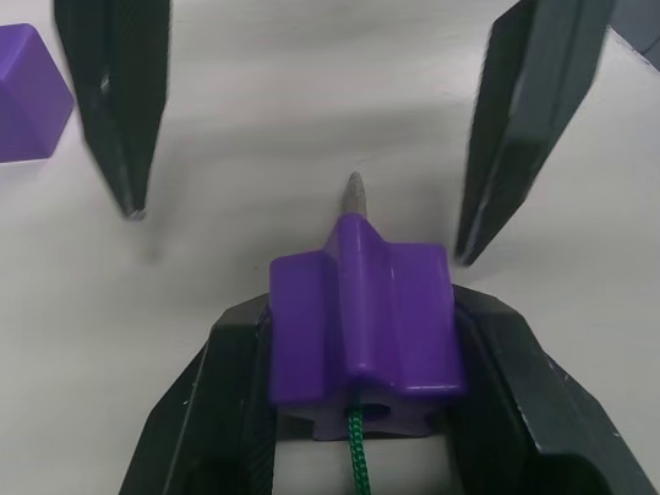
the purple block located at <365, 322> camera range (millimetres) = 71
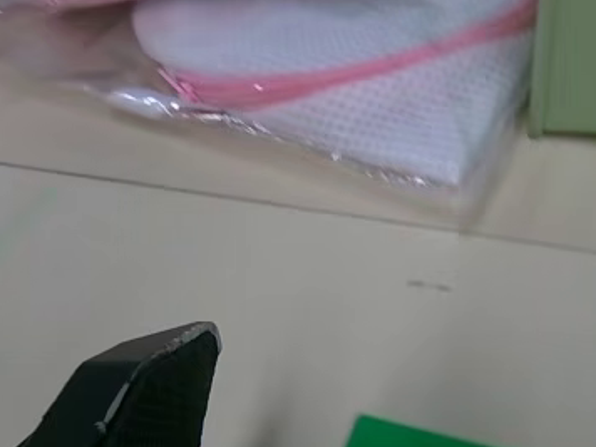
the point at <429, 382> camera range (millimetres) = 147
